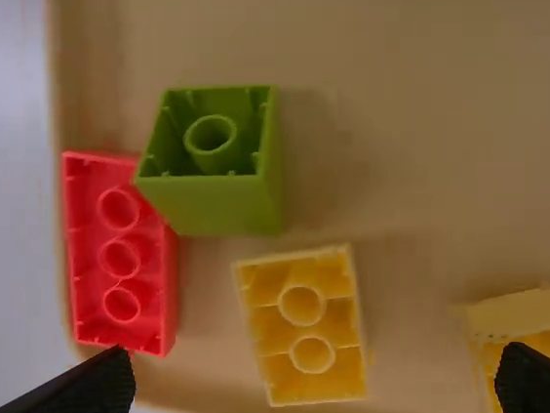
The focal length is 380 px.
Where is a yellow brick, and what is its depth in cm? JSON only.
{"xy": [301, 328], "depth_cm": 11.3}
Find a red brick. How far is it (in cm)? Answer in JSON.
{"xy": [118, 258], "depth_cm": 12.6}
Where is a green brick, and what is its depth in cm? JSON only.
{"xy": [214, 160], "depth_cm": 9.8}
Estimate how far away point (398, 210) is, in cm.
12.0
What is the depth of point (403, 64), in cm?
10.8
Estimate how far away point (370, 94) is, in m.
0.111
